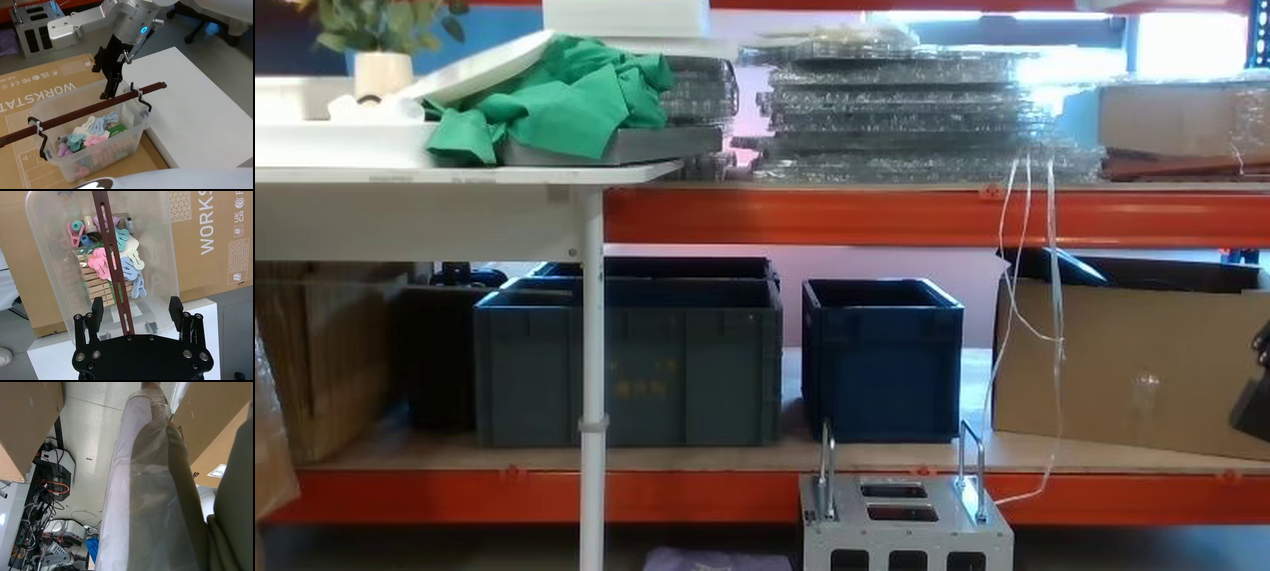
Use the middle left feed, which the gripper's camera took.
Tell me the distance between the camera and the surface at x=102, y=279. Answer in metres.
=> 0.348m
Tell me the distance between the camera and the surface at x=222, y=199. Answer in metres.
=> 0.387m
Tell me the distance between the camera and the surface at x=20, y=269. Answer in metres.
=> 0.354m
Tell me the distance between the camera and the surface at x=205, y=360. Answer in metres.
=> 0.103m
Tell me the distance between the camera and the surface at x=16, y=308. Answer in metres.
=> 0.839m
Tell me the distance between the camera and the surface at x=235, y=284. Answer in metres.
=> 0.454m
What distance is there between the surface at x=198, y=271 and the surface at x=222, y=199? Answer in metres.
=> 0.188m
